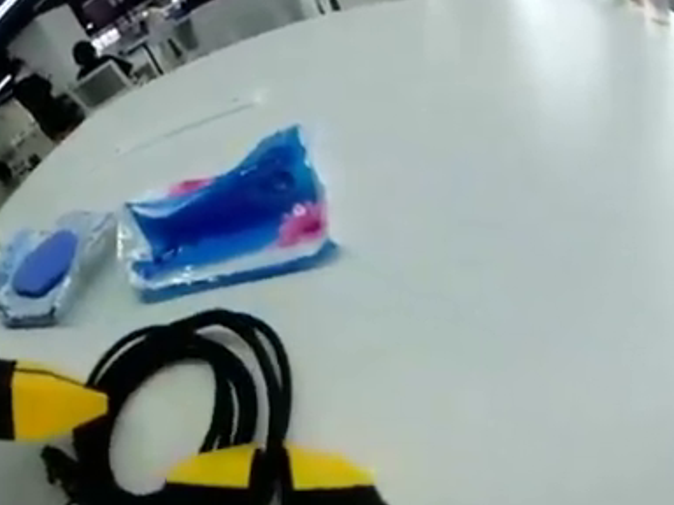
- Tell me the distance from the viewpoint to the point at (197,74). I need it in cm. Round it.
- Around 69 cm
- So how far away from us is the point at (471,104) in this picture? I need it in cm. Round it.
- Around 26 cm
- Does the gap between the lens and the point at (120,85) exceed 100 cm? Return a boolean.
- True
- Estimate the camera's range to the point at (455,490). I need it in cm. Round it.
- Around 10 cm
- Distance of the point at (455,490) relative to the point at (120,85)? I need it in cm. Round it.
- Around 298 cm
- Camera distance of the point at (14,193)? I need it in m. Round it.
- Around 0.65 m
